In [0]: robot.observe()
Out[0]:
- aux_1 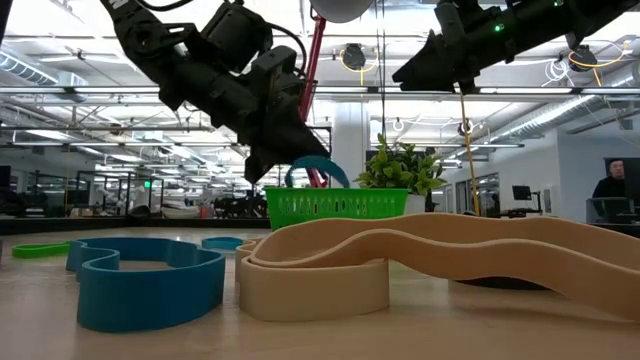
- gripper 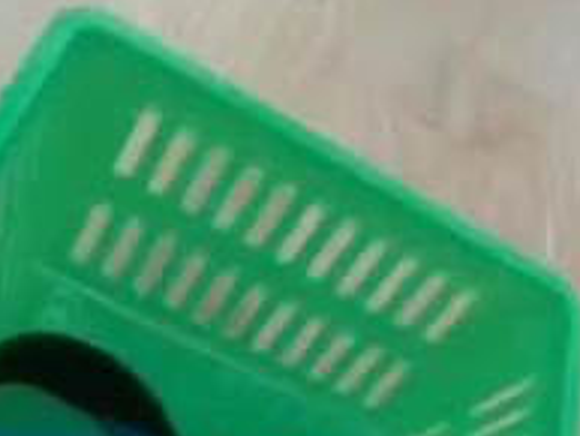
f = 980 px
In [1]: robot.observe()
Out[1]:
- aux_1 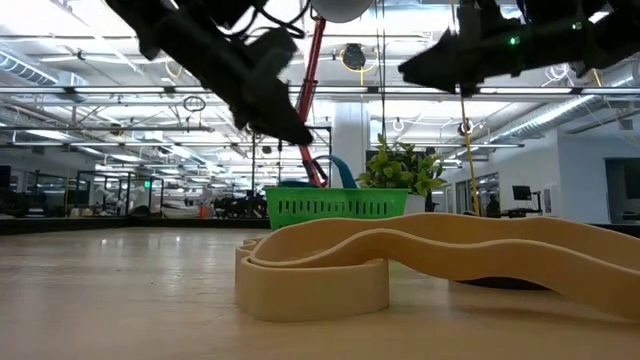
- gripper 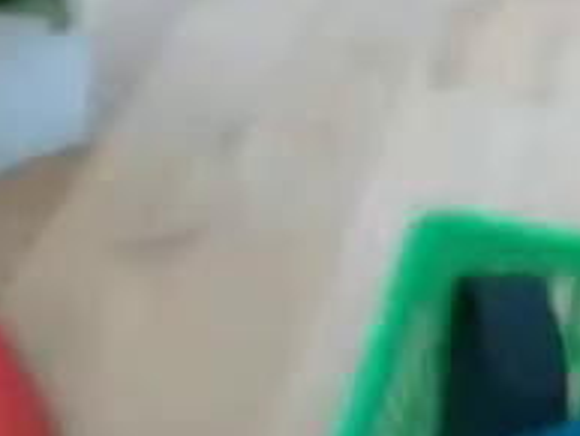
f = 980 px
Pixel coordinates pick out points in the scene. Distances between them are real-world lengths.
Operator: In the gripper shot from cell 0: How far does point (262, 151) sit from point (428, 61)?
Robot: 14.5 centimeters
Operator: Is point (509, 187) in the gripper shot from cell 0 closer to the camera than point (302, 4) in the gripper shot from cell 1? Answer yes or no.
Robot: yes
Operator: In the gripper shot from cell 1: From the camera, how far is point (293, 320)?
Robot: 27.5 centimeters
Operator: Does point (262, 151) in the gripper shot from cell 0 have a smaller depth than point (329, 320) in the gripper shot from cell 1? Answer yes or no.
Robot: yes
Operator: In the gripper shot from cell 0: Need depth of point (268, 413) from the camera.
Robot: 20.9 centimeters
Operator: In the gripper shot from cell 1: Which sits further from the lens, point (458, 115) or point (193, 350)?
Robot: point (458, 115)
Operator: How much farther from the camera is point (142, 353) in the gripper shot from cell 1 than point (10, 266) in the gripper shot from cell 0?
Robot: 8.8 centimeters
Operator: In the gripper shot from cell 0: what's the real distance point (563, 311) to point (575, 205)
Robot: 12.8 centimeters
